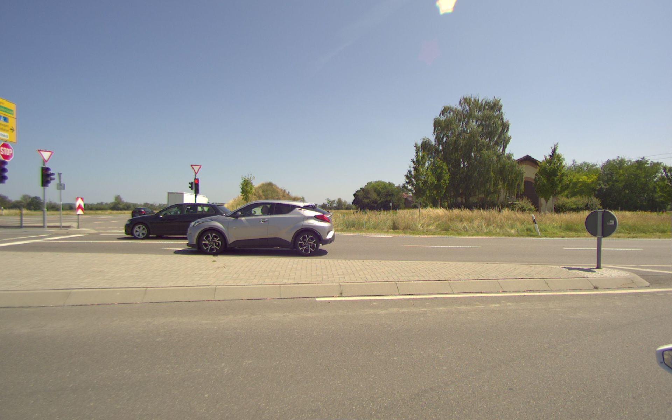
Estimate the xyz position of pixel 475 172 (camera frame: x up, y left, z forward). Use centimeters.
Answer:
(476, -1680, 4244)

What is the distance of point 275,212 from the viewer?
962cm

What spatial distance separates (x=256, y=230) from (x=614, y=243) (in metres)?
13.4

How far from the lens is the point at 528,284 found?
6406 millimetres

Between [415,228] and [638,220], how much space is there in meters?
14.8

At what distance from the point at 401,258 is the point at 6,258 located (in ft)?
26.9

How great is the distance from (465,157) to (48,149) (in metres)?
41.7

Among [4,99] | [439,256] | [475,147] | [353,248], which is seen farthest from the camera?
[475,147]

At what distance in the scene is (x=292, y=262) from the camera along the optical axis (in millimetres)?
7216

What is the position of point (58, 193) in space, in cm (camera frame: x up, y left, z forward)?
(88, 1368, 1684)

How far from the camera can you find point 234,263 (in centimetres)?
684

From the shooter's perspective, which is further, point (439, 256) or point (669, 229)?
point (669, 229)

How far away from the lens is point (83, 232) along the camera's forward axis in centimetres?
1479

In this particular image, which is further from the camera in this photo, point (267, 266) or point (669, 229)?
point (669, 229)

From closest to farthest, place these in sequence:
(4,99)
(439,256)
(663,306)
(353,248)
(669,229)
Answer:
(663,306), (439,256), (353,248), (4,99), (669,229)

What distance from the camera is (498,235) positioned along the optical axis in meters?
16.0

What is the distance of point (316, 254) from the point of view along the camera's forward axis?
930 cm

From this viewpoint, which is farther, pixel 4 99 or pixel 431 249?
pixel 4 99

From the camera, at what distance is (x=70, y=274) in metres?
5.61

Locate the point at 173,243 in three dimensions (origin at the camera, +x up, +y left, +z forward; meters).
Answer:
(-0.95, 5.28, 11.01)

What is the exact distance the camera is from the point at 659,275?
7530mm

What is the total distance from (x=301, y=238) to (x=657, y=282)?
316 inches

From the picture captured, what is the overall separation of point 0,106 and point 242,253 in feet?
58.7
